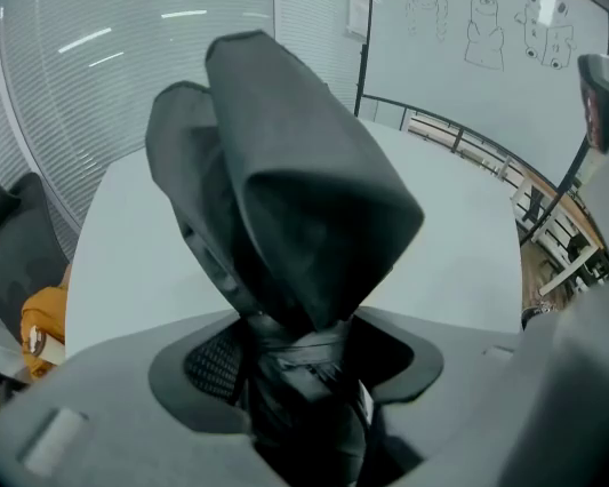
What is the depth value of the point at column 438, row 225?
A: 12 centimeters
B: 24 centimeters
B
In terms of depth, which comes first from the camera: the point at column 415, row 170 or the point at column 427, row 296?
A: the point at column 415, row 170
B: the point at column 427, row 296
B
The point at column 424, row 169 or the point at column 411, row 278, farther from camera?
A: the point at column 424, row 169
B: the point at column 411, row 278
A
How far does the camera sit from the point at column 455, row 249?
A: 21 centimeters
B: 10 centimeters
A
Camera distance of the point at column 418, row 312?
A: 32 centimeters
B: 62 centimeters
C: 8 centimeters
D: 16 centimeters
D
